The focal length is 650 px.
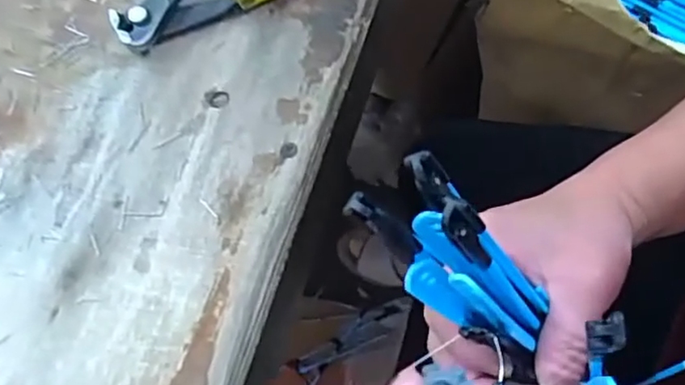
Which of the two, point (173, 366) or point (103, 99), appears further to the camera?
point (103, 99)

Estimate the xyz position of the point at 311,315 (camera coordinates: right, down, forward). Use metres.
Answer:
(-0.043, 0.200, 1.104)

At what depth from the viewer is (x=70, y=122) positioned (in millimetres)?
363

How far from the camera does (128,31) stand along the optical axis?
1.185 feet

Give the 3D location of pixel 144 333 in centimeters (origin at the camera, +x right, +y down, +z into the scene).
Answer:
(-8.3, 6.1, 30.6)

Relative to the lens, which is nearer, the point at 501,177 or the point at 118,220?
the point at 118,220

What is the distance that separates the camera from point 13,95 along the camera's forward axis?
0.377m

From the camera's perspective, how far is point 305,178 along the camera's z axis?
12.55 inches

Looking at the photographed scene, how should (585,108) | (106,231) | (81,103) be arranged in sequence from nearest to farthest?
1. (106,231)
2. (81,103)
3. (585,108)

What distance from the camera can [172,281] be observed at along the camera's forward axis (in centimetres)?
31.3

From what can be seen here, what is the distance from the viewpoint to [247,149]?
0.330 metres

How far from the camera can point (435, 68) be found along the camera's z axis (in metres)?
1.015

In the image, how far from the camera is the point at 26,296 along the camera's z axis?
0.328m

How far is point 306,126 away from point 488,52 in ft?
1.105

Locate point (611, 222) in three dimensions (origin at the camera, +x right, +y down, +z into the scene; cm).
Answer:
(11.6, 1.3, 26.4)

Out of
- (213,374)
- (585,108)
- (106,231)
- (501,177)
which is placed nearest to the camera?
(213,374)

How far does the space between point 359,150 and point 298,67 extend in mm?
651

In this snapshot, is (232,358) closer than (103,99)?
Yes

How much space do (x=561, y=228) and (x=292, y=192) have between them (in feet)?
0.419

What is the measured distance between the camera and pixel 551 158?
477 mm

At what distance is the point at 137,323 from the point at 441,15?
0.774m

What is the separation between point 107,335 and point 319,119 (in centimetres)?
13.5

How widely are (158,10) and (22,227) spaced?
0.126 meters
